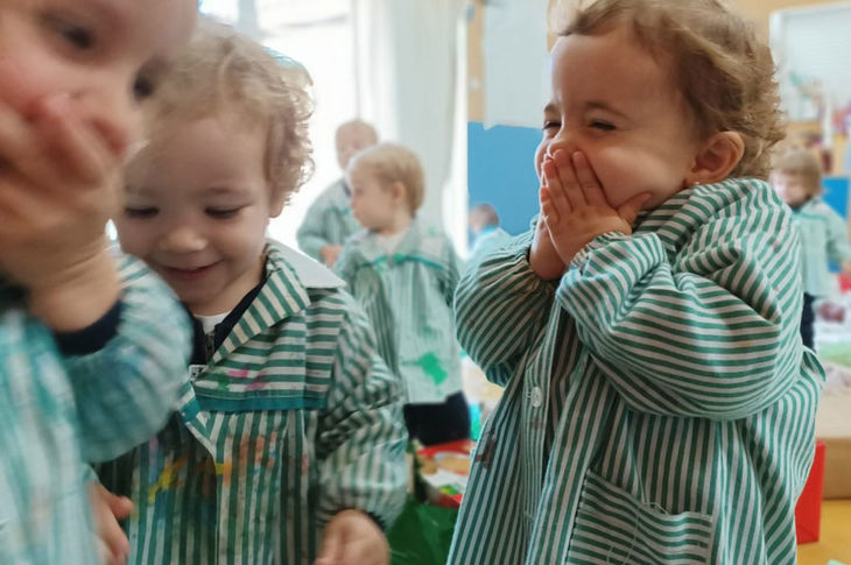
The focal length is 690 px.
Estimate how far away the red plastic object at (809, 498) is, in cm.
92.9
